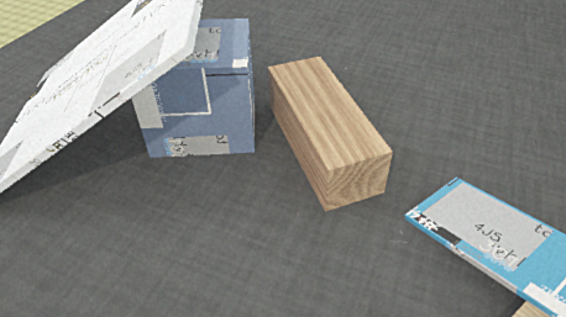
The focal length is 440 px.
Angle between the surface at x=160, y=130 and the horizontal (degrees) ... 90
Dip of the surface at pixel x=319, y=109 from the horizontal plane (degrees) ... 0
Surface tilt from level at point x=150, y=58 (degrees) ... 37
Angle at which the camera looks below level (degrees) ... 46
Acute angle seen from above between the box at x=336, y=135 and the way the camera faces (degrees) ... 18
